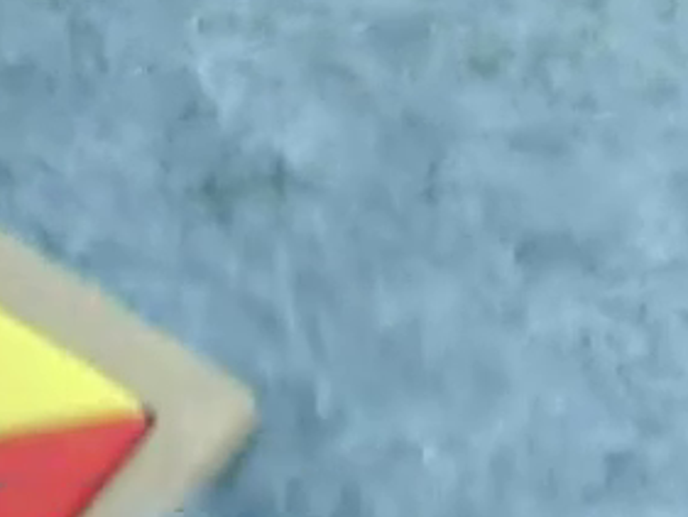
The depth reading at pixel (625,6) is 19.5cm.
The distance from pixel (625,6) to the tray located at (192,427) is 10.6cm.
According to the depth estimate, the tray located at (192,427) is 15.1cm from the camera.
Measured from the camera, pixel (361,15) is 19.3cm away.
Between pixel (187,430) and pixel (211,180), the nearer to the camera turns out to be pixel (187,430).
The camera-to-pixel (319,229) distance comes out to 17.4cm.
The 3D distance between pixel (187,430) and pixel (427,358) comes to 3.7cm.
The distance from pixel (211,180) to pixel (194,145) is 0.7cm.
